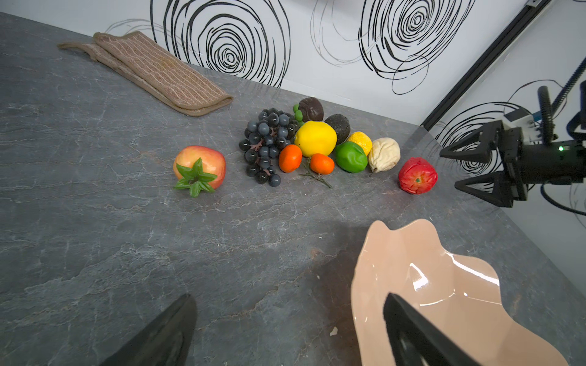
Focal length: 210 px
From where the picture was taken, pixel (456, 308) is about 272 millimeters away.
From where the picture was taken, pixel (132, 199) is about 230 millimeters away.
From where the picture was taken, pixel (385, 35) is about 564 millimeters away.
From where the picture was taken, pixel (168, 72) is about 392 millimeters away.
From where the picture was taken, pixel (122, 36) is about 411 millimeters away.
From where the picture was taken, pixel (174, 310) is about 79 millimeters away.
